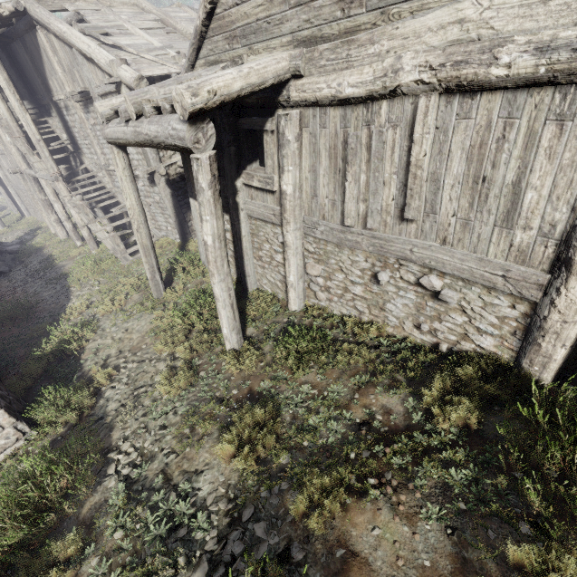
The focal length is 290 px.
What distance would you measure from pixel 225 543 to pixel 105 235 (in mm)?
13730

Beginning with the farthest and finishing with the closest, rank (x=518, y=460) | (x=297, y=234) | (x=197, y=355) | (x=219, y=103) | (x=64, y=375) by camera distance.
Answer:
1. (x=64, y=375)
2. (x=197, y=355)
3. (x=297, y=234)
4. (x=219, y=103)
5. (x=518, y=460)

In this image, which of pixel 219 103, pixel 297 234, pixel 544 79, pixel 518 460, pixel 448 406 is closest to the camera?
pixel 544 79

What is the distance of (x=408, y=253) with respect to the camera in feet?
16.4

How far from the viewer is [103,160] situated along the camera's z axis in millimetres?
14135

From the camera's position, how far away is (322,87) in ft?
16.0

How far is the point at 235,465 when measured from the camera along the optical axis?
14.4ft

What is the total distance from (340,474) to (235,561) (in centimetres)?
155

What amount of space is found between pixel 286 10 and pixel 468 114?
361 cm

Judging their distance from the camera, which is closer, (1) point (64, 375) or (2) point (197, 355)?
(2) point (197, 355)

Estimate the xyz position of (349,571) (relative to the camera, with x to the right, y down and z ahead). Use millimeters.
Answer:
(605, 2823, 2890)

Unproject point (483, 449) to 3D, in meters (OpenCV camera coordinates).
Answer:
(2.42, 2.01, 3.61)

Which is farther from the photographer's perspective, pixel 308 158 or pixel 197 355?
pixel 197 355

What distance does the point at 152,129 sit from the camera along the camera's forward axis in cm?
530

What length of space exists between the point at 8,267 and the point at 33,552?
57.9 feet

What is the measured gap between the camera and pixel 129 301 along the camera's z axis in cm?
1057

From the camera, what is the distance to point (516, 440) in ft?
11.7

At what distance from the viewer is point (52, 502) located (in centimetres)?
476

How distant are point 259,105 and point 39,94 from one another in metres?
16.1

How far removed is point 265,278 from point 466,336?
542 centimetres

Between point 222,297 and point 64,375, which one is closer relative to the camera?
point 222,297

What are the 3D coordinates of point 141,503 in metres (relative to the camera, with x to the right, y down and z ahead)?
(-2.21, 3.24, 4.36)

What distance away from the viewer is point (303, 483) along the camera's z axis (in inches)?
150
